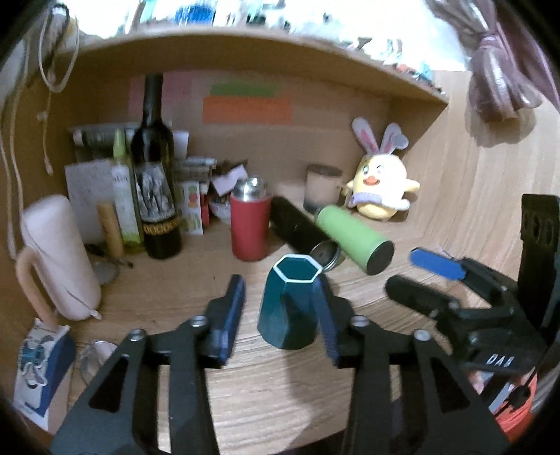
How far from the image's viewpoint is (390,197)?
0.468 m

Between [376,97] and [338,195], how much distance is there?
34.1 centimetres

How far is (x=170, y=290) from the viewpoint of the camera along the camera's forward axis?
0.878ft

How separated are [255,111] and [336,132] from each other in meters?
0.229

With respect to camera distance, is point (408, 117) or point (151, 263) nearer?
point (151, 263)

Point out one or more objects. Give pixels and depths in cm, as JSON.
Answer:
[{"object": "black tube", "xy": [298, 224], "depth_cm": 35.8}, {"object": "dark green faceted cup", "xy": [289, 308], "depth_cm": 18.8}, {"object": "dark wine bottle", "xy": [156, 196], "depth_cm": 27.5}, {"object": "green flask", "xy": [355, 238], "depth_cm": 34.5}, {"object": "yellow plush chick", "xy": [382, 186], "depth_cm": 48.6}, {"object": "red flask", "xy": [249, 224], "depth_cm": 31.5}]

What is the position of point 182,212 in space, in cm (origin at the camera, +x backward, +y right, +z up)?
(-38.4, -18.8, 2.7)

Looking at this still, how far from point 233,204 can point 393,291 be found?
0.806ft

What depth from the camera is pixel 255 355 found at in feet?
0.648

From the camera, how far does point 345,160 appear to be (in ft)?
1.897

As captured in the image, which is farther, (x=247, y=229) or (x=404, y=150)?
(x=404, y=150)

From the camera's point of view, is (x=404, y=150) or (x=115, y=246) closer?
(x=115, y=246)

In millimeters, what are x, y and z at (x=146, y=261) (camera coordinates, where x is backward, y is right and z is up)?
(-314, -229, -60)

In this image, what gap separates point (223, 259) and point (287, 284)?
0.196 meters

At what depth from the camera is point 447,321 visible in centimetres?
8.6

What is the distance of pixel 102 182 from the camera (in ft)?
0.851

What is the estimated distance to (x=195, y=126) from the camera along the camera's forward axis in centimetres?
41.9

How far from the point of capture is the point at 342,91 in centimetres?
47.4
